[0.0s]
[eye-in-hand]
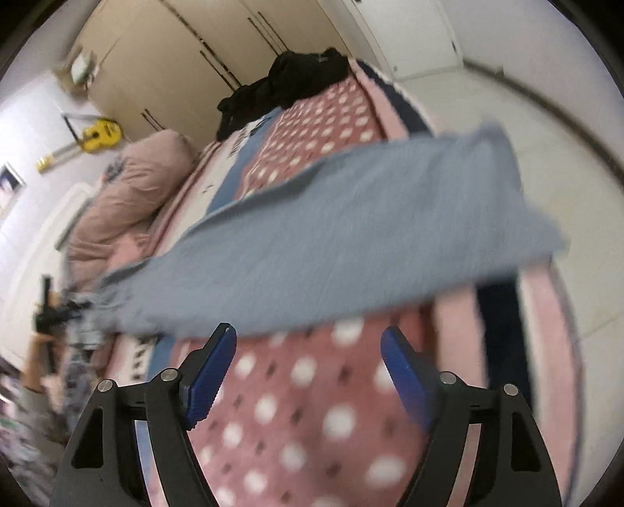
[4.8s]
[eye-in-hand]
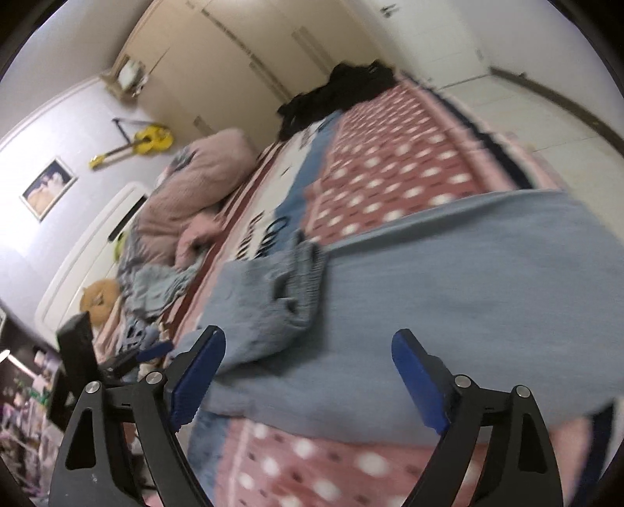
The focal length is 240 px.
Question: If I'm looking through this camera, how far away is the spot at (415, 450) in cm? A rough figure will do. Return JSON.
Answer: {"estimate_cm": 10}

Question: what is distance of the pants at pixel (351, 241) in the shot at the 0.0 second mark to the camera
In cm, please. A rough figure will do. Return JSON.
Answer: {"estimate_cm": 19}

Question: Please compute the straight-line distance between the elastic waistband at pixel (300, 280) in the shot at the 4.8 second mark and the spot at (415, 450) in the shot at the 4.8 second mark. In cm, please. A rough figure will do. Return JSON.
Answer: {"estimate_cm": 19}

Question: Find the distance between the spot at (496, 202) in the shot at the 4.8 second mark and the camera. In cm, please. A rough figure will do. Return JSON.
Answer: {"estimate_cm": 16}

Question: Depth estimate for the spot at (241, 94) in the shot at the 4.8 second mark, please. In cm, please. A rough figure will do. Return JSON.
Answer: {"estimate_cm": 161}

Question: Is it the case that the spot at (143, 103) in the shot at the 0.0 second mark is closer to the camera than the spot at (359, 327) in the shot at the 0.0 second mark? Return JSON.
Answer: {"estimate": false}

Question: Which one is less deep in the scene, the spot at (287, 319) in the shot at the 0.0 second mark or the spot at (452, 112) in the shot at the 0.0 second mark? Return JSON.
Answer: {"estimate": "spot at (287, 319) in the shot at the 0.0 second mark"}

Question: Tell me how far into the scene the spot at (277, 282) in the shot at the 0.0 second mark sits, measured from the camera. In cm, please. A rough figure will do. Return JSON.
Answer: {"estimate_cm": 21}

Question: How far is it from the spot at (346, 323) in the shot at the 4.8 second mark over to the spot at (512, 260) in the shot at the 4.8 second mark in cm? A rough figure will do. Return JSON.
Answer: {"estimate_cm": 15}

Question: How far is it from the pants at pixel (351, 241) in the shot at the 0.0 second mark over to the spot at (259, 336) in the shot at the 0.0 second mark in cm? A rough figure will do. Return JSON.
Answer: {"estimate_cm": 11}

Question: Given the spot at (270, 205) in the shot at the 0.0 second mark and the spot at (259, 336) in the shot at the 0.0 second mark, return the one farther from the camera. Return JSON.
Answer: {"estimate": "spot at (270, 205) in the shot at the 0.0 second mark"}

